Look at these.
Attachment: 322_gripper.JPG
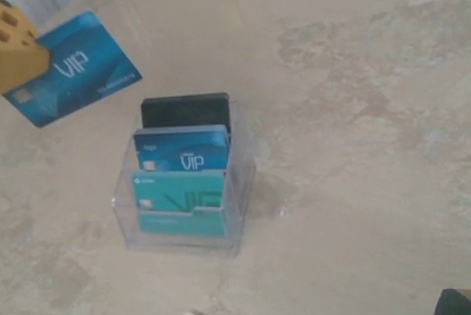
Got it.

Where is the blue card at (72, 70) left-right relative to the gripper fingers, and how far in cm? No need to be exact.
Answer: It comes to 9 cm left.
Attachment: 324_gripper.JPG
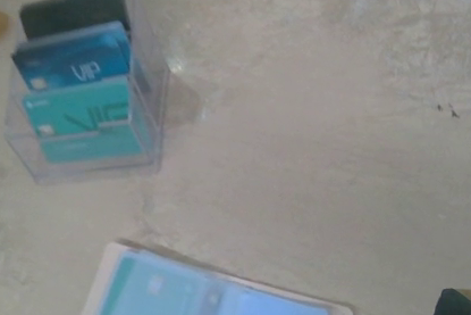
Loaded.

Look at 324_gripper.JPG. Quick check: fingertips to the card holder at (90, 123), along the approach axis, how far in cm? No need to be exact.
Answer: 23 cm in the pointing direction.
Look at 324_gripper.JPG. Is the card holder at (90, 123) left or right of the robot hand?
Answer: It's left for the card holder at (90, 123).
